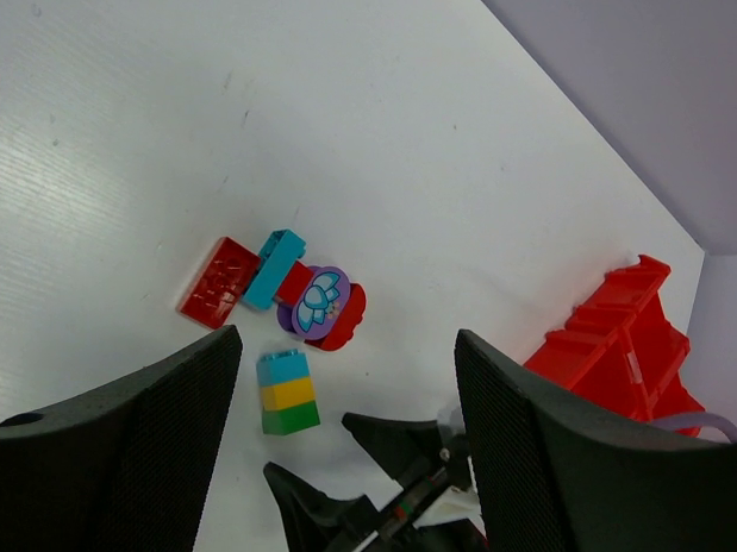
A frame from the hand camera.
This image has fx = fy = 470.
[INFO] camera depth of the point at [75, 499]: 2.5 in.
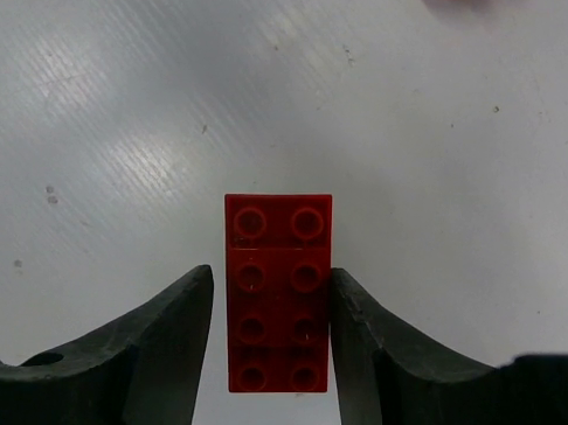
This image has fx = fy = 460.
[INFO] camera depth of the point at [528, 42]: 8.5 in.
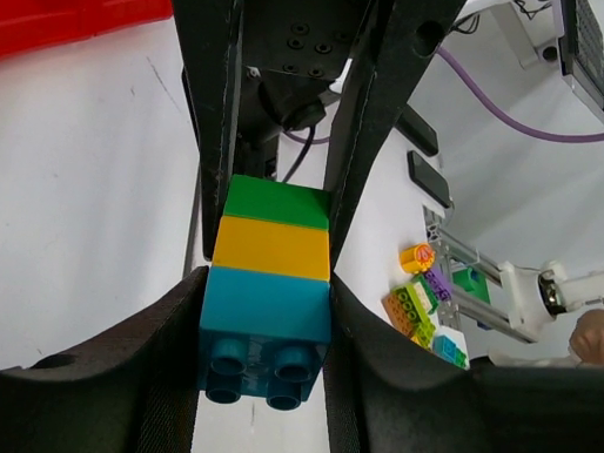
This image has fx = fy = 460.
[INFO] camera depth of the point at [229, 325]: 4.2 in.
